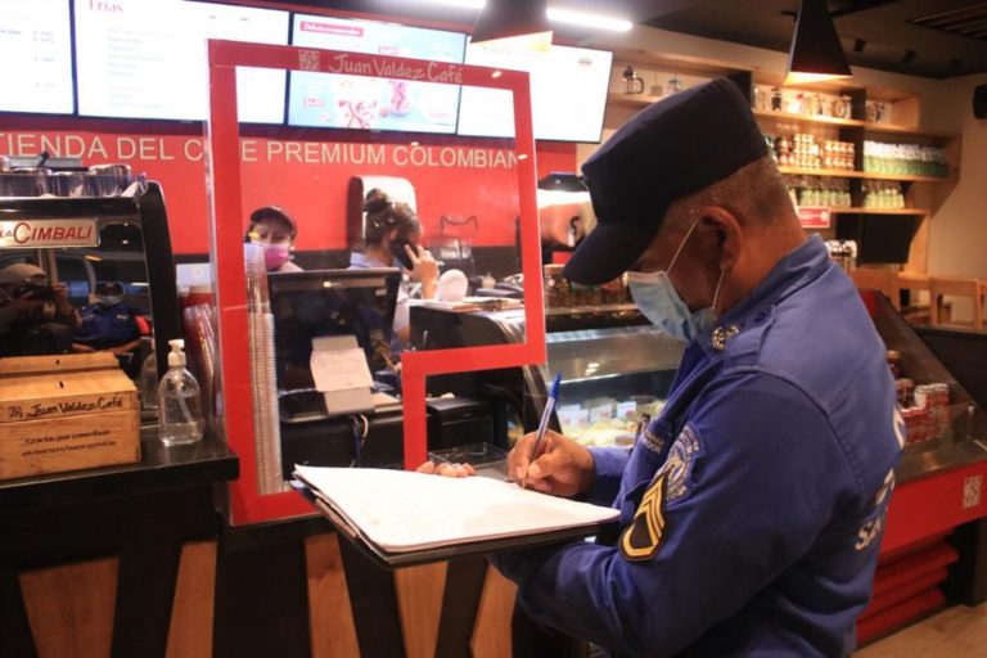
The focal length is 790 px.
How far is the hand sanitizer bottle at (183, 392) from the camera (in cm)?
161.1
